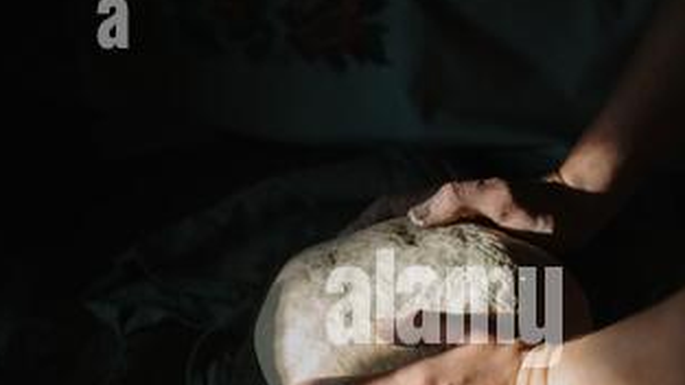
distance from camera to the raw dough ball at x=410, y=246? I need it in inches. 47.8 inches.
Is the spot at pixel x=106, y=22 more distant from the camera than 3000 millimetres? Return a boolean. False
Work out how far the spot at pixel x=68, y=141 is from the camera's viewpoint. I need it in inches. 60.3 inches.
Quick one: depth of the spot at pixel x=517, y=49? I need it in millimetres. 1471 millimetres.
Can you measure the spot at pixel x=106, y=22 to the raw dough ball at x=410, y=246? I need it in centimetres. 41.1 centimetres.
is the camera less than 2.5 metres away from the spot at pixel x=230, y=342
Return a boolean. True
